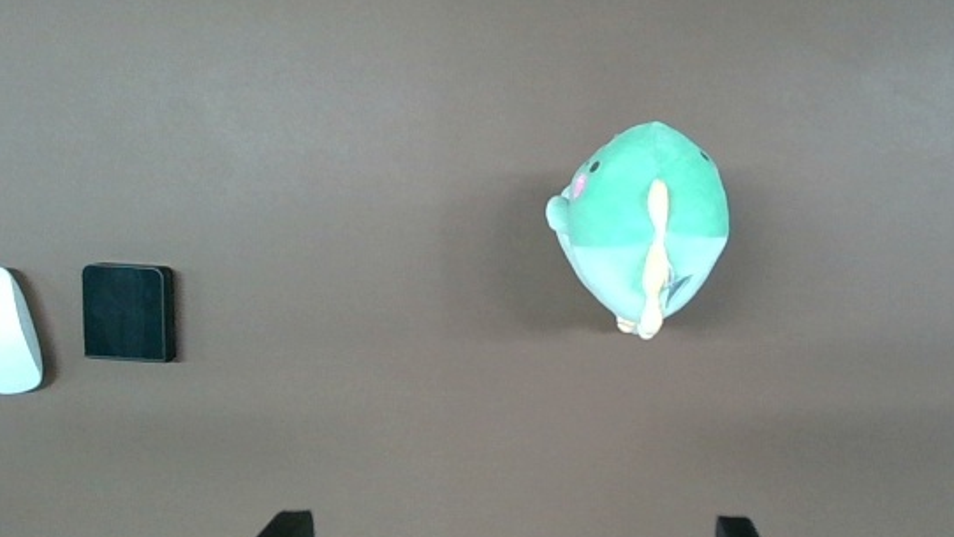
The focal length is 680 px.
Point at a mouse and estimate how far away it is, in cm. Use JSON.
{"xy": [20, 351], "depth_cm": 59.7}
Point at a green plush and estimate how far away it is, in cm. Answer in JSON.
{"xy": [641, 215], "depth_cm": 41.0}
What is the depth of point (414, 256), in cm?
59.3
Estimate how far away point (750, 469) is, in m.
0.611
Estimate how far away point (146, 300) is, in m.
0.590
